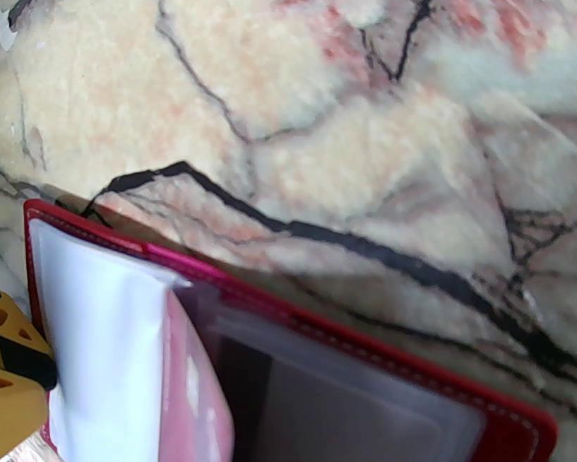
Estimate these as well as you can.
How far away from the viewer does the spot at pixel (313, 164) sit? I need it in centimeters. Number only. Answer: 9.1
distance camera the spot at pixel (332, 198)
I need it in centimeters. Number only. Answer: 9.0
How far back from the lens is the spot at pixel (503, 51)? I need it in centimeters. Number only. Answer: 6.9
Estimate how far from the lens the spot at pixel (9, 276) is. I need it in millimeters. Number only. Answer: 166
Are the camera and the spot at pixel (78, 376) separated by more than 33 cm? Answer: No.
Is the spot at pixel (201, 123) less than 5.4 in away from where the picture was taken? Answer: Yes.
